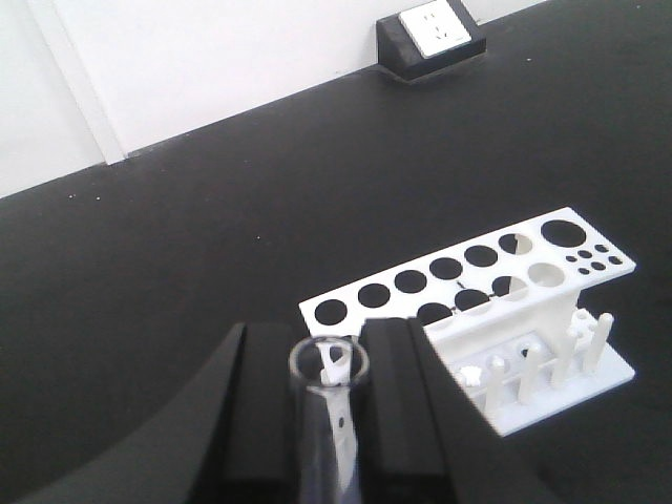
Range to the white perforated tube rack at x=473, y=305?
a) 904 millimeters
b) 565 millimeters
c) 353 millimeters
c
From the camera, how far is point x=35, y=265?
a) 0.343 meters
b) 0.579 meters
b
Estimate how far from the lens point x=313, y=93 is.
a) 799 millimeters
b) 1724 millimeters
a
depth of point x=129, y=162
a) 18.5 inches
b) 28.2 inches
b
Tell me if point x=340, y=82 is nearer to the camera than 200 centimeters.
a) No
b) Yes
b
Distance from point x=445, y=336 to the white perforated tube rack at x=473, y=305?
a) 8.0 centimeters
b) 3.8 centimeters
b
